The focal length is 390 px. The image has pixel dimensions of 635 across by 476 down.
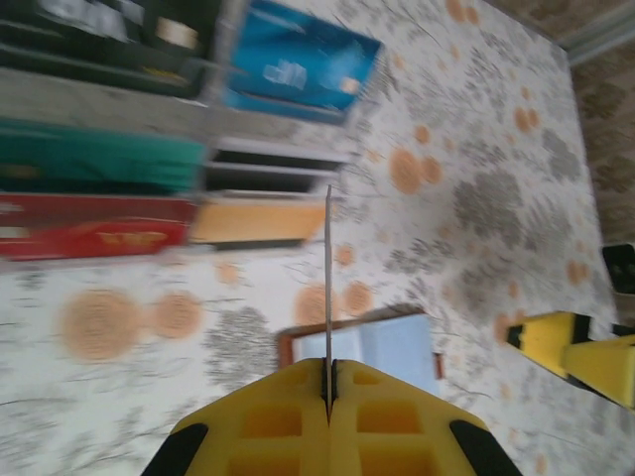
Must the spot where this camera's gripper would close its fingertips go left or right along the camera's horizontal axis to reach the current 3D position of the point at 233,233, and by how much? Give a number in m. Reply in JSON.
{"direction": "left", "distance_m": 0.054}

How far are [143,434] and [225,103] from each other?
18.9cm

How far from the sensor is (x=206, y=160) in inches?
7.74

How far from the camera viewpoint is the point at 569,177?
2.026 feet

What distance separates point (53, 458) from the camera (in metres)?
0.193

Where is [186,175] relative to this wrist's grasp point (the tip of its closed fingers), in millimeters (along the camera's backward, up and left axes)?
(-105, 67, 71)

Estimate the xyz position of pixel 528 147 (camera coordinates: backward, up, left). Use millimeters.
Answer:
(-550, 131, -297)

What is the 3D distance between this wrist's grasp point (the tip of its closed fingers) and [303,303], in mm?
200

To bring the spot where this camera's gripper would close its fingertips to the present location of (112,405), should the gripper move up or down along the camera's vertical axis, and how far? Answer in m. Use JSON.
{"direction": "down", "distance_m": 0.058}

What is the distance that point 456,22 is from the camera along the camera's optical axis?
1.604 feet

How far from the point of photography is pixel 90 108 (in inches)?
8.97

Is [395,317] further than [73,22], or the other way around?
[395,317]

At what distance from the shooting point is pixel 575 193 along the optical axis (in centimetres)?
62.4

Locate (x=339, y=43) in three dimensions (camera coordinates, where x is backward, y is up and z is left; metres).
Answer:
(-0.207, 0.105, -0.010)

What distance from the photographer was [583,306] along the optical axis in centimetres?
57.5

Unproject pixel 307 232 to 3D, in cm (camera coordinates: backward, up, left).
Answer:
(-26.3, 0.4, 0.9)

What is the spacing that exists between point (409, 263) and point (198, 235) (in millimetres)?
214

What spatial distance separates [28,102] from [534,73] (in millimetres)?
660

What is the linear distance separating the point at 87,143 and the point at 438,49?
41.7cm

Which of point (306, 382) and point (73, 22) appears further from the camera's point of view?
point (73, 22)

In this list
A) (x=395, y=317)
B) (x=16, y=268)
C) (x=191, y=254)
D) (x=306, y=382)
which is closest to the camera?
(x=306, y=382)

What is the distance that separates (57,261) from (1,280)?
0.081ft

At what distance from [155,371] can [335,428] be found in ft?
0.652

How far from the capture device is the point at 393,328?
0.326m

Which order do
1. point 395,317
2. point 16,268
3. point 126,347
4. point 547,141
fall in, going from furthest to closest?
point 547,141 → point 395,317 → point 126,347 → point 16,268

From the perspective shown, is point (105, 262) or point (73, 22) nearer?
point (73, 22)

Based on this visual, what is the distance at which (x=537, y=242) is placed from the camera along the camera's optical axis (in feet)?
1.712
